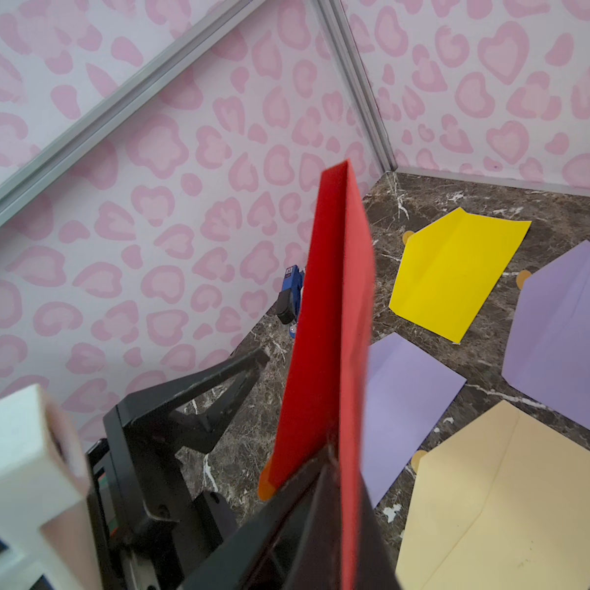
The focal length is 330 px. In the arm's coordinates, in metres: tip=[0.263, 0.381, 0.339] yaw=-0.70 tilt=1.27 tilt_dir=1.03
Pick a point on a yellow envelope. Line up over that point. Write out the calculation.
Yellow envelope: at (516, 500)
Where the gripper would land: (340, 484)
Gap right in the image ≈ 0.043 m
Gap up in the image ≈ 0.066 m (measured parallel to the ground, though from here the point appears below the landing spot)
Image right, in the arm's axes = (cos(yaw), sin(yaw)) = (cos(-0.70), sin(-0.70)) = (0.765, -0.644)
Image up, in the arm's axes = (-sin(yaw), cos(yaw)) = (0.644, 0.765)
Move = gap right · image right + gap up · image up = 0.043 · (0.765, -0.644) + 0.066 · (0.644, 0.765) = (0.075, 0.023) m
New position = tip + move = (0.263, 0.381) + (0.075, 0.023) = (0.338, 0.404) m
Length of the move = √(0.075² + 0.023²) = 0.078 m
Already lined up (within 0.02 m)? 0.078 ≥ 0.02, so no
